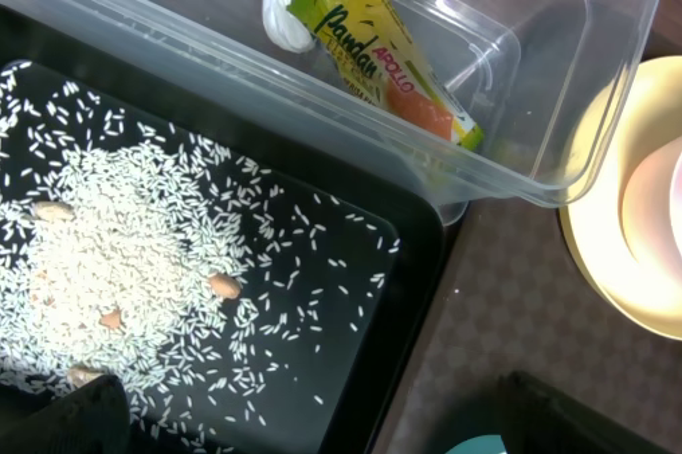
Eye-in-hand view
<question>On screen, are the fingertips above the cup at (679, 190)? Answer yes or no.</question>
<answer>no</answer>
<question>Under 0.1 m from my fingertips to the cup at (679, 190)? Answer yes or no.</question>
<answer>no</answer>
